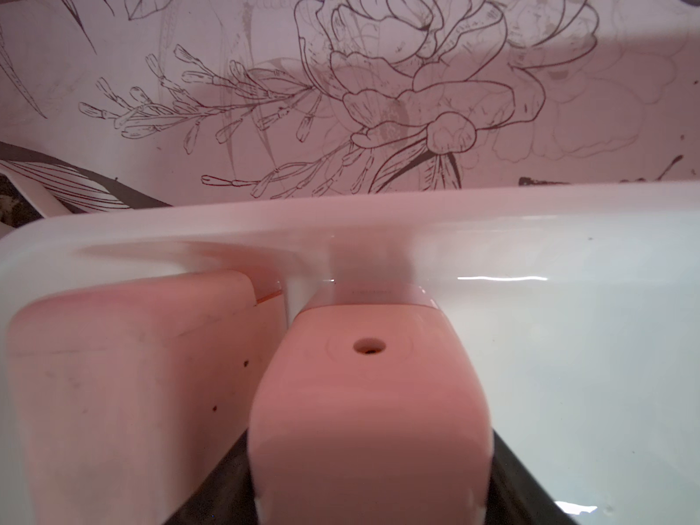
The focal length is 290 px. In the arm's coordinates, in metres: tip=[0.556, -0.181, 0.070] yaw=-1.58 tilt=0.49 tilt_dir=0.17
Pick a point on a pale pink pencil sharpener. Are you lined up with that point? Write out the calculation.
Pale pink pencil sharpener: at (372, 436)
Where the gripper would land: (372, 423)
Gap right in the picture ≈ 0.004 m
Gap up in the picture ≈ 0.017 m (measured parallel to the ground, though from here the point appears below the landing spot)
Picture right, in the arm's axes = (cos(yaw), sin(yaw)) = (cos(-1.58), sin(-1.58)) = (-0.009, -1.000)
Picture up, in the arm's axes = (-sin(yaw), cos(yaw)) = (1.000, -0.009)
Move = gap right × picture right + gap up × picture up = 0.004 × (-0.009, -1.000) + 0.017 × (1.000, -0.009) = (0.017, -0.004) m
Target = tip + move = (0.556, -0.181) + (0.017, -0.004) = (0.573, -0.185) m
Distance to move = √(0.017² + (-0.004)²) = 0.017 m
Lined up (within 0.02 m)? 0.017 < 0.02, so yes
